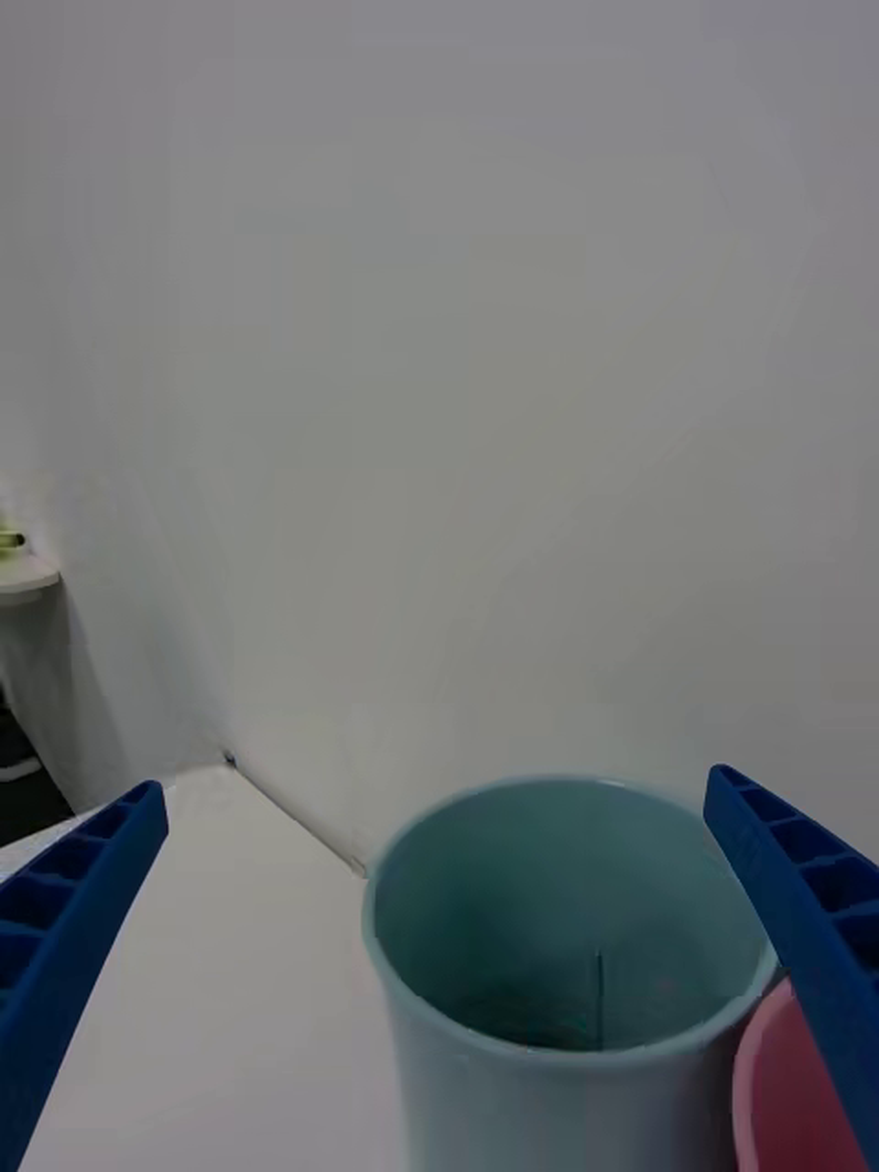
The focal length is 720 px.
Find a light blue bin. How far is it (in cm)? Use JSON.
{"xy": [530, 975], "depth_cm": 39.6}
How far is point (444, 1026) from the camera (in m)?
0.24
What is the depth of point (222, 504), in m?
0.72
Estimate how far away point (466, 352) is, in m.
0.41
